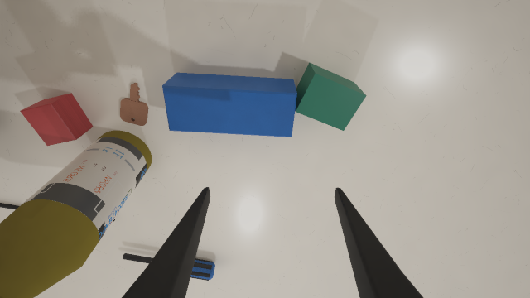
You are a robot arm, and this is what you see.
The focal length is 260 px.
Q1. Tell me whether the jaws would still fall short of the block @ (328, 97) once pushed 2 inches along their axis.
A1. yes

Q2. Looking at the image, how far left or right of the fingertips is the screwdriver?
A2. left by 4.0 inches

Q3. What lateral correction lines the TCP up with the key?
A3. left by 5.5 inches

